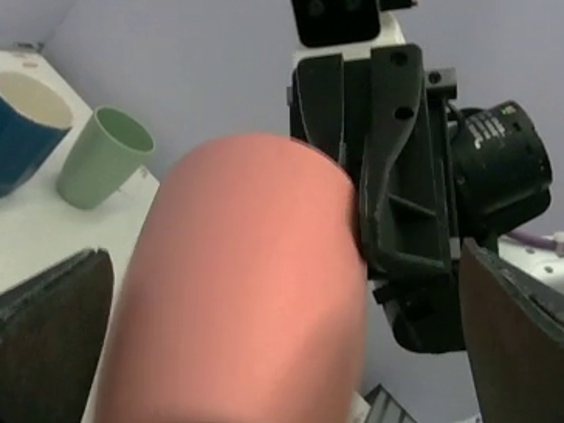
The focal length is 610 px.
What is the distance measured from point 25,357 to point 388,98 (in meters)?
0.178

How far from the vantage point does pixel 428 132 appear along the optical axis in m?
0.256

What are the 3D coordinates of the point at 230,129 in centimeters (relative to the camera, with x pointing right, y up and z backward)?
(-7.4, 11.9, -87.4)

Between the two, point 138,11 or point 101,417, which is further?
point 138,11

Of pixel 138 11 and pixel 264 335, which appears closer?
pixel 264 335

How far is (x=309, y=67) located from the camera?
27.0cm

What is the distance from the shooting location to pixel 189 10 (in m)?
0.865

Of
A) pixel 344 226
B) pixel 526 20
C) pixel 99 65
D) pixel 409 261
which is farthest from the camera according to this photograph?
pixel 99 65

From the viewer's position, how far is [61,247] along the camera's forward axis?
637mm

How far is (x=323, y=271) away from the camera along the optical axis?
0.164 metres

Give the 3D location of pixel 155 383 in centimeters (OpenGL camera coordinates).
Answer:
(-2.7, -3.7, -13.4)

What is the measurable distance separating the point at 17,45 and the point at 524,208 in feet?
2.655

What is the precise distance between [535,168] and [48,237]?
0.491 meters

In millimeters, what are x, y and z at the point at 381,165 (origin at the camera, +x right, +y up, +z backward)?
(36, 17, -214)

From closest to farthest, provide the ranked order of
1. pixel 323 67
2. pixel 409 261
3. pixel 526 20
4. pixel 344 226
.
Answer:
pixel 344 226
pixel 409 261
pixel 323 67
pixel 526 20

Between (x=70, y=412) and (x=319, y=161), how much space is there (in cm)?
10.6

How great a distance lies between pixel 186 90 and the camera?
88.7 cm

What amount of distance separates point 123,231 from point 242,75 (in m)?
0.283

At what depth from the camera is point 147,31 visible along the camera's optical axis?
894 millimetres

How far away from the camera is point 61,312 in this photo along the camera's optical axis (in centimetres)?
12.6

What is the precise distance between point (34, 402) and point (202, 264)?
5.3 centimetres

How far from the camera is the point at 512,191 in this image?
0.331 metres

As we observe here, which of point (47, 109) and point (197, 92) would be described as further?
point (197, 92)
